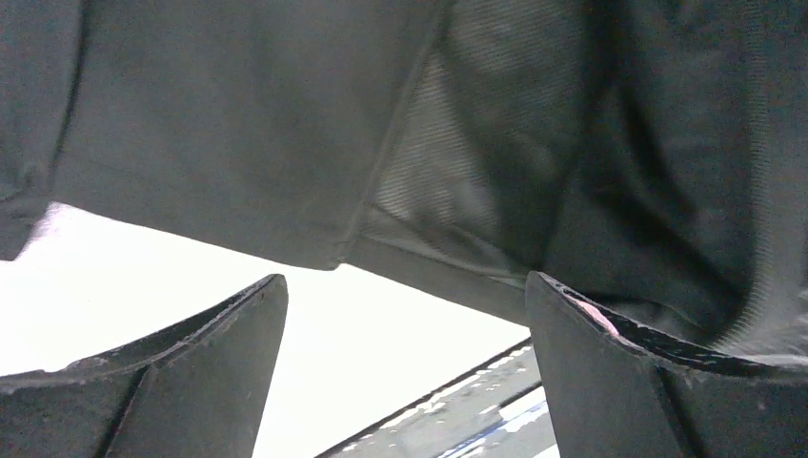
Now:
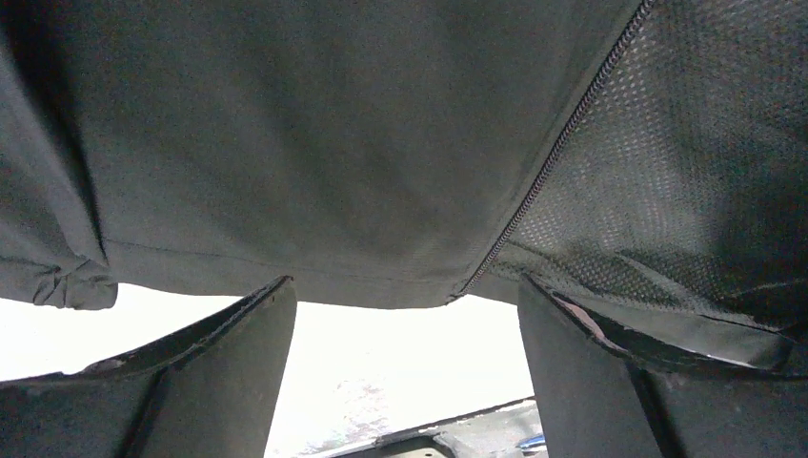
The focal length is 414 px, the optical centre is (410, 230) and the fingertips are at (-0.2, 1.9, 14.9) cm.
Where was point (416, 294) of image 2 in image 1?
[306, 248]
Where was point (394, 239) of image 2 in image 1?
[292, 185]
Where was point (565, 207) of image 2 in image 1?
[410, 179]
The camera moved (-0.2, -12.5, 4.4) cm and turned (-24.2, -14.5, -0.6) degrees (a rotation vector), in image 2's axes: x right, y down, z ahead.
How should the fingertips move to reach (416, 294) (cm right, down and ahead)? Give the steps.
In image 1: (306, 248)
Lens distortion: small
Corrected for the turn = (306, 248) rotated by (24.2, 14.5, 0.6) degrees = (412, 66)
Disparity in y = 66 - 294 = -228 px
Pixels from centre = 66 - 230 = -164 px
Depth = (focal length * move down - pixels from centre * move ahead) / disparity = (414 * (-12.5) - (-164) * 4.4) / (-228) = (-5175 - (-721.6)) / (-228) = -4453.4 / (-228) = 19.5 cm
Right of the camera = (x - centre x) * depth / focal length = (416 - 410) * 19.5 / 414 = 0.3 cm
Down from the camera = (y - centre y) * depth / focal length = (294 - 230) * 19.5 / 414 = 3.0 cm
From the fingertips = (right, down, depth) - fingertips = (0.3, 3.0, 19.5) - (-0.2, 1.9, 14.9) = (0.5, 1.1, 4.6) cm
Would the fingertips close on that exact spot? no
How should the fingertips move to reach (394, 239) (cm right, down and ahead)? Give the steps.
In image 1: (292, 185)
Lens distortion: small
Corrected for the turn = (292, 185) rotated by (24.2, 14.5, 0.6) degrees = (394, -8)
Disparity in y = -8 - 239 = -247 px
Pixels from centre = -8 - 230 = -238 px
Depth = (focal length * move down - pixels from centre * move ahead) / disparity = (414 * (-12.5) - (-238) * 4.4) / (-247) = (-5175 - (-1047.2)) / (-247) = -4127.8 / (-247) = 16.7 cm
Right of the camera = (x - centre x) * depth / focal length = (394 - 410) * 16.7 / 414 = -0.6 cm
Down from the camera = (y - centre y) * depth / focal length = (239 - 230) * 16.7 / 414 = 0.4 cm
From the fingertips = (right, down, depth) - fingertips = (-0.6, 0.4, 16.7) - (-0.2, 1.9, 14.9) = (-0.4, -1.5, 1.8) cm
Would the fingertips close on that exact spot? no
